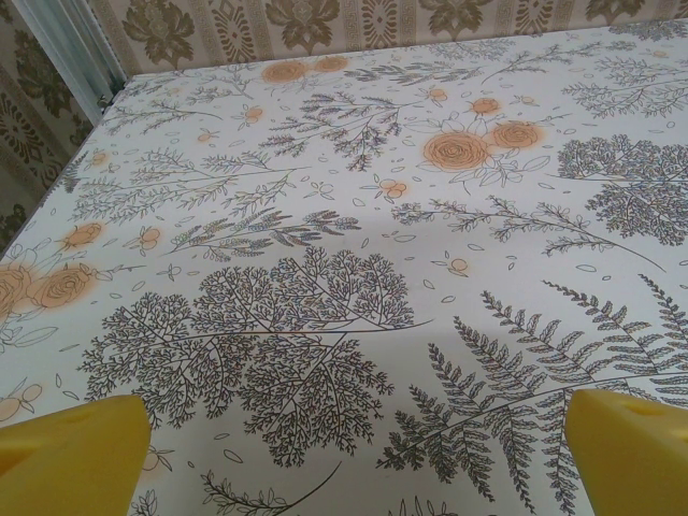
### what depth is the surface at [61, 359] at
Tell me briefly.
About 19.8 cm from the camera.

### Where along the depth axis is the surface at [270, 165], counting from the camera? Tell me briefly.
Somewhere near 27.8 cm.

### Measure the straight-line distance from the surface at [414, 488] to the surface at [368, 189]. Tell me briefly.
Roughly 16.1 cm in a straight line.

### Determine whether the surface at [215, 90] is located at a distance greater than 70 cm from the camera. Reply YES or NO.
NO

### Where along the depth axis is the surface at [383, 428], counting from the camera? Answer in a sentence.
I'd estimate 16.2 cm.

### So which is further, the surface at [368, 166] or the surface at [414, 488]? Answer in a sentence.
The surface at [368, 166] is more distant.

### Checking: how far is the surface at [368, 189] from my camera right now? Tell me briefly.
25.1 cm.

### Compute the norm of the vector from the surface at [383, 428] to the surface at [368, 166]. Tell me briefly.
approx 16.2 cm

